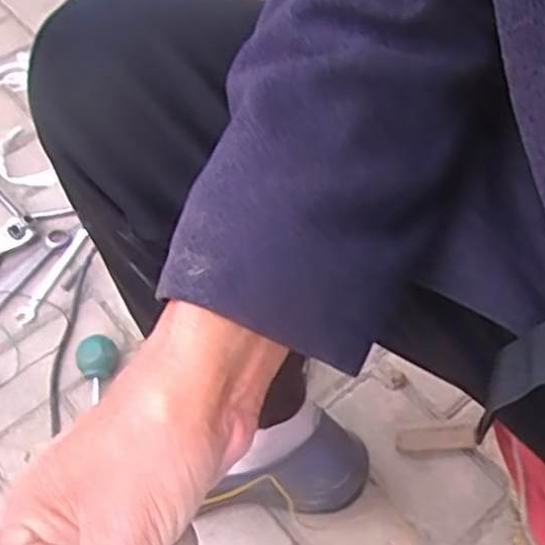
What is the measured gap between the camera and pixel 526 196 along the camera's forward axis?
1.169 feet

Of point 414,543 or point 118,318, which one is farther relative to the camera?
point 118,318

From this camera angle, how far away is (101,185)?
39.3 centimetres

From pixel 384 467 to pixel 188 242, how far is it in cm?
55.4

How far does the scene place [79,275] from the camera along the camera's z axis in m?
0.91

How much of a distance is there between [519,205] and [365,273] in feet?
0.34

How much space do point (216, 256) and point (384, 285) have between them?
83 mm

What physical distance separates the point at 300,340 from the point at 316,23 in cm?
14.3

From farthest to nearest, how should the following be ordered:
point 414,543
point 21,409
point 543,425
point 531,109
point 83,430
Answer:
1. point 21,409
2. point 414,543
3. point 543,425
4. point 83,430
5. point 531,109

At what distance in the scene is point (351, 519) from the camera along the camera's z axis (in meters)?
0.74

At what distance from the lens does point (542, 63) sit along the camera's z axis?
0.20m

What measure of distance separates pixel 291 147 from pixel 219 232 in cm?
4.8

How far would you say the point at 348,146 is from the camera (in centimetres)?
30.4

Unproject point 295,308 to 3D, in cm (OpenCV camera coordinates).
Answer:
(0.9, 1.5, 29.2)

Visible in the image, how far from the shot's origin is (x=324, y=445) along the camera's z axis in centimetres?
66.8

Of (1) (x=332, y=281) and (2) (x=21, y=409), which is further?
(2) (x=21, y=409)

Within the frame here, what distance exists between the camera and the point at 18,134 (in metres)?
1.05

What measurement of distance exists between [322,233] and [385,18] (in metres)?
0.10

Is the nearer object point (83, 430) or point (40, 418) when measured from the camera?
point (83, 430)

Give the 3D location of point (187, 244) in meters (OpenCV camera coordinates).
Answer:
(-0.033, -0.011, 0.282)

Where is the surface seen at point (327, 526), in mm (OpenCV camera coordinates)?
(56, 257, 739)

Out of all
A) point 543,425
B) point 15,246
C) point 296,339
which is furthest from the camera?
point 15,246

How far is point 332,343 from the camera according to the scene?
12.07 inches
